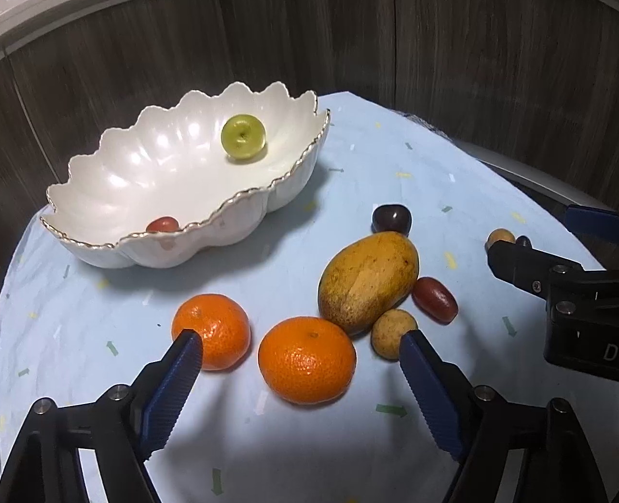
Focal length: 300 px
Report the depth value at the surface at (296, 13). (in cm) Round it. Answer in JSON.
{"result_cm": 40}

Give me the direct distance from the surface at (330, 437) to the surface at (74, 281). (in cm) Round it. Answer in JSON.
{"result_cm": 25}

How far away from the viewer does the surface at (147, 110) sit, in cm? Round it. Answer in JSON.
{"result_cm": 31}

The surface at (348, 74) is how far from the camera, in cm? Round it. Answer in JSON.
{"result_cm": 45}

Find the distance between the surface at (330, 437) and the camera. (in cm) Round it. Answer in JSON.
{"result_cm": 13}

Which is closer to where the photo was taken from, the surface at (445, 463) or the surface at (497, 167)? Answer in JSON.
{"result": "surface at (445, 463)"}

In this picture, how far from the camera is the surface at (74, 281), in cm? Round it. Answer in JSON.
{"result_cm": 21}

